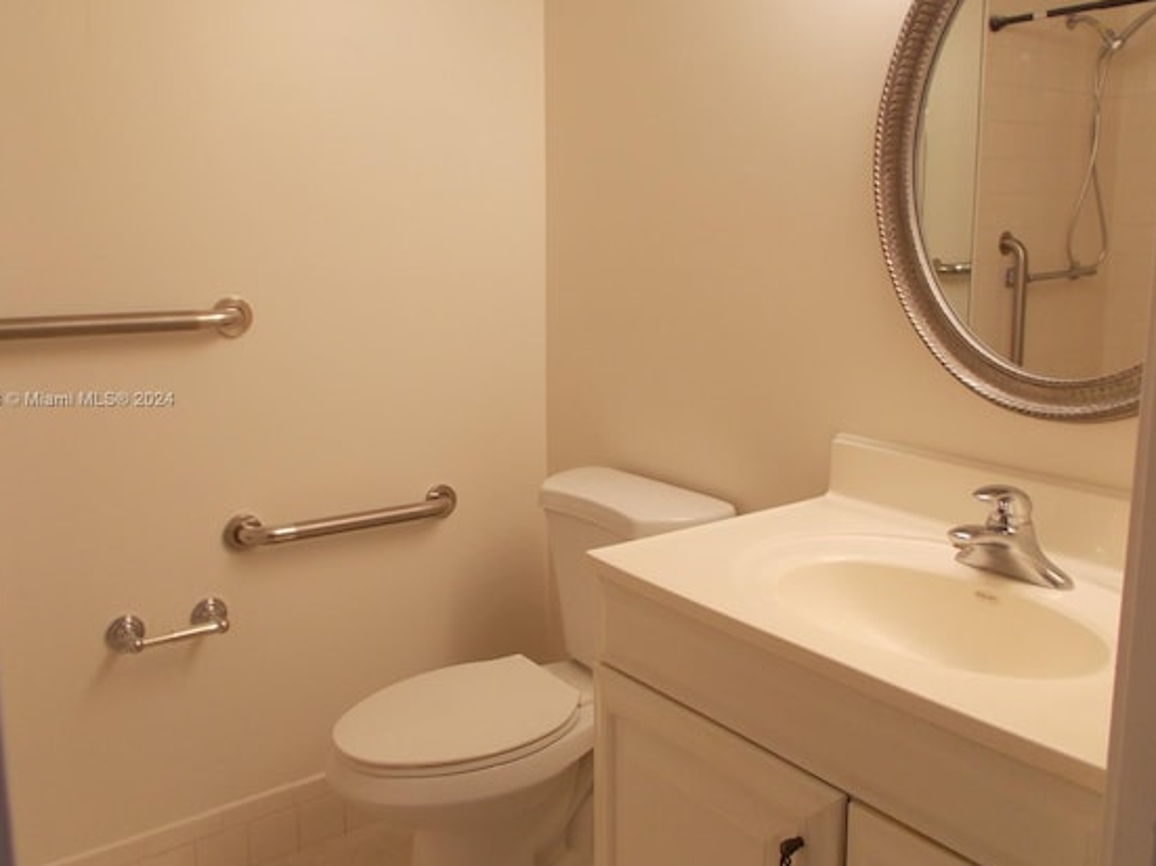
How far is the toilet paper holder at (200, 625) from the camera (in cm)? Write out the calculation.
Endpoints: (104, 639), (229, 614)
Real size ~ 23.3 cm
Size in pixels = sqrt((229 - 104)**2 + (639 - 614)**2) = 127 px
Focal length ~ 1000 px
Depth = focal length * real size / size in pixels = 1000 * 23.3 / 127 = 183.5 cm
